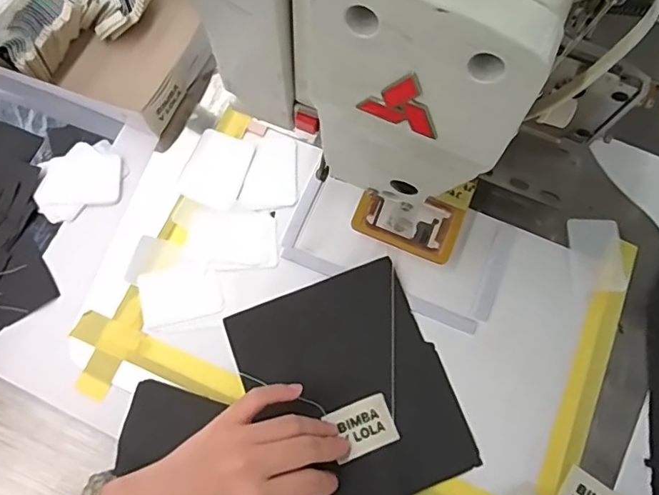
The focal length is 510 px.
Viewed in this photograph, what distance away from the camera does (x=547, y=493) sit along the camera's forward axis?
373mm

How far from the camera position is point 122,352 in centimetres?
39.0

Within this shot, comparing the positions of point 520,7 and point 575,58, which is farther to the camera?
point 575,58

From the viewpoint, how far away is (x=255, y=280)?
0.41 m

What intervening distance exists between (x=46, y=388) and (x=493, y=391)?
33.5 centimetres

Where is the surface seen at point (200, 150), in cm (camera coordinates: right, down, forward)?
(-11.1, -8.4, 43.9)

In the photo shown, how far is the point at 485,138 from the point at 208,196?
0.26m

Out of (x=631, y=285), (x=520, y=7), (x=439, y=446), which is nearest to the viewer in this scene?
(x=520, y=7)

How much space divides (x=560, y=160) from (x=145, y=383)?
0.36 meters

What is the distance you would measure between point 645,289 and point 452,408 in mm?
184

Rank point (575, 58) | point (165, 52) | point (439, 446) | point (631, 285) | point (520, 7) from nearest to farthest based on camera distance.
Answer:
point (520, 7)
point (575, 58)
point (439, 446)
point (631, 285)
point (165, 52)

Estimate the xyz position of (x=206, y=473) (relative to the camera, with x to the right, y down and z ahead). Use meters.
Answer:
(-0.074, 0.134, 0.309)

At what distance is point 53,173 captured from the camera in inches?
16.75

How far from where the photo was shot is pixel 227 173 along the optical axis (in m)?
0.43

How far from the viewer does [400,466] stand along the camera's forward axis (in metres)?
0.37

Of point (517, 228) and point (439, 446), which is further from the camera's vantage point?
point (517, 228)

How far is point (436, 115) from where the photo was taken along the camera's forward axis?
22.5cm

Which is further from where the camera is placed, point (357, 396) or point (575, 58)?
point (357, 396)

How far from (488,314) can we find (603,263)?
0.11m

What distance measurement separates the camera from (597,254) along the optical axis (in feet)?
1.38

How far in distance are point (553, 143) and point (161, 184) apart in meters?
0.32

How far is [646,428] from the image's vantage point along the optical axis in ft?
1.27

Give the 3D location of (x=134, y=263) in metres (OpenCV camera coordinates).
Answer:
(-0.155, 0.013, 0.406)
